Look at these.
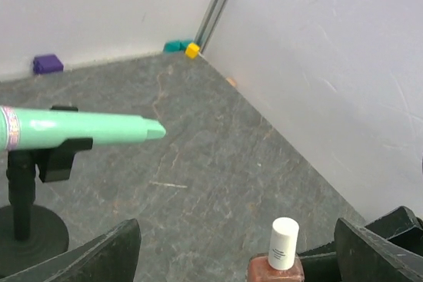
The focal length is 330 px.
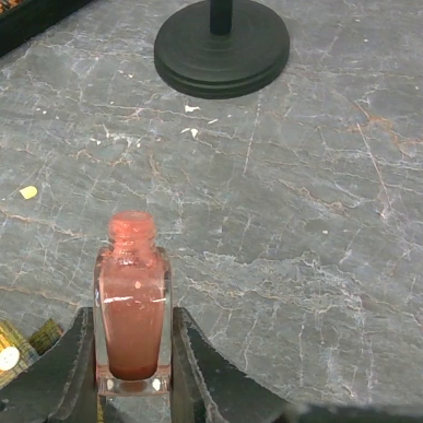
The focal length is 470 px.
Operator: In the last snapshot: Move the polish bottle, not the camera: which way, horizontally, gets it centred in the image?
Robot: right
